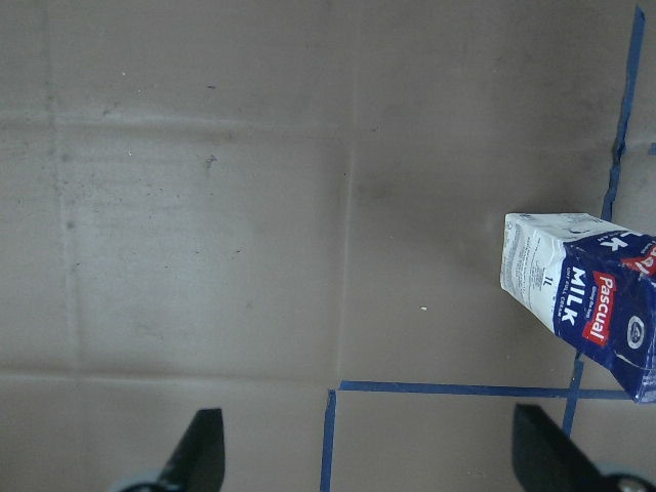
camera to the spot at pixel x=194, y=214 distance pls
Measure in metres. 0.416 metres
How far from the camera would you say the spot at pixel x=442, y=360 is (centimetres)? 45.3 centimetres
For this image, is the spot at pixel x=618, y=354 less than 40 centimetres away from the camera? yes
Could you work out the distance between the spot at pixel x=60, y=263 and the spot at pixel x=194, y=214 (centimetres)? 12.9 centimetres
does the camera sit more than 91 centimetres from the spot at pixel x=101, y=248 no
